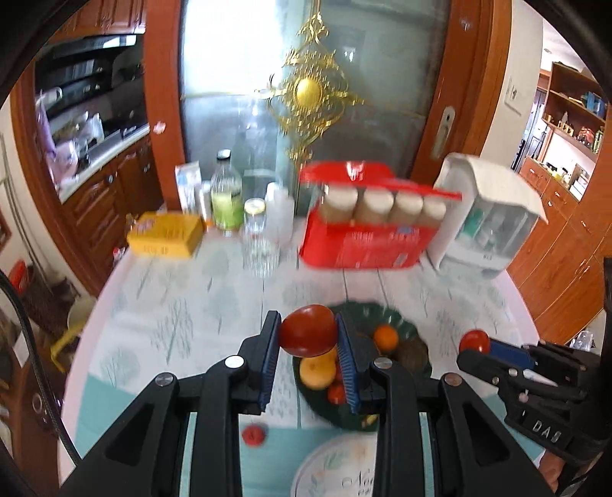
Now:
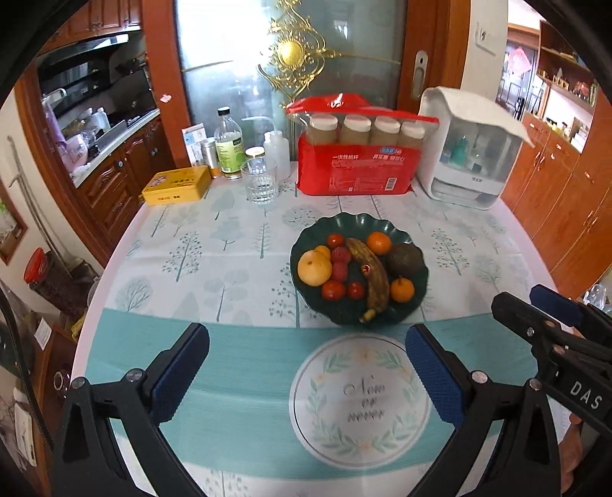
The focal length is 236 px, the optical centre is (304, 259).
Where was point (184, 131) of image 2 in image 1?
[176, 169]
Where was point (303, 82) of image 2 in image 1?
[316, 129]
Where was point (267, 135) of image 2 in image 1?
[270, 188]
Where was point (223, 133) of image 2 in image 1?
[220, 183]
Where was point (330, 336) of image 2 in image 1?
[330, 436]
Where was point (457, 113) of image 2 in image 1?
[483, 192]
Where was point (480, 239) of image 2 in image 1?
[482, 318]
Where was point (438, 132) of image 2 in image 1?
[459, 208]
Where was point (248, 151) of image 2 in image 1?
[246, 206]
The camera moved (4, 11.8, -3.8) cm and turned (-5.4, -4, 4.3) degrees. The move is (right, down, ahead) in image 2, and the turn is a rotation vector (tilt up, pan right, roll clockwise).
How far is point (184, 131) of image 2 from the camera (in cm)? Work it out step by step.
Same point in image 1: (176, 169)
Lens distortion: too large to triangulate
Depth: about 53.8 cm
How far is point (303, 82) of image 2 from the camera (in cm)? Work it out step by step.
Same point in image 1: (316, 129)
Lens distortion: too large to triangulate
Depth: about 49.5 cm
